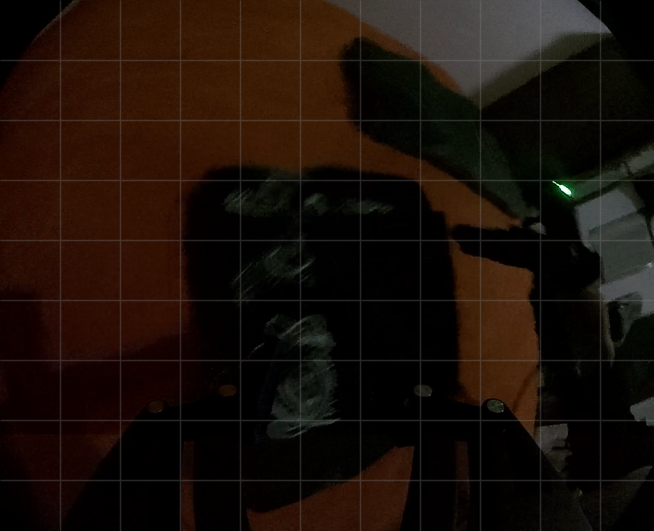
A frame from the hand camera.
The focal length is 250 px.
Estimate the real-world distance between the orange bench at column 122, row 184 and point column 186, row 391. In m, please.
0.151 m
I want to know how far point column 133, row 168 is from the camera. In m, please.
0.134 m
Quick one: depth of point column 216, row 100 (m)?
0.176 m
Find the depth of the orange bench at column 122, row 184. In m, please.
0.129 m
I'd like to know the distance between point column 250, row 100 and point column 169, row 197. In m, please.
0.133 m
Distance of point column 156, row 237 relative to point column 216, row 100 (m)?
0.144 m
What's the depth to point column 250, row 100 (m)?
0.195 m
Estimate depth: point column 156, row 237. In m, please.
0.140 m
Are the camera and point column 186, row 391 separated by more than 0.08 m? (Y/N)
Y
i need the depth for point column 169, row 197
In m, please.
0.147 m
